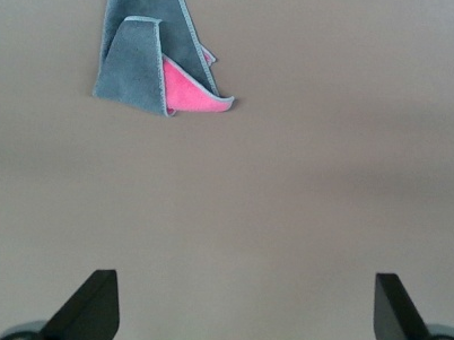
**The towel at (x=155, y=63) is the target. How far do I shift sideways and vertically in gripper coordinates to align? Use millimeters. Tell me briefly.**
You'd move 137 mm left and 88 mm up.

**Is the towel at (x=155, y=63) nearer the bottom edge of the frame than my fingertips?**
No.

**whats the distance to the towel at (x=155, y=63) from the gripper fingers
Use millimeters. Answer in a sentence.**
The distance from the fingertips to the towel at (x=155, y=63) is 414 mm.

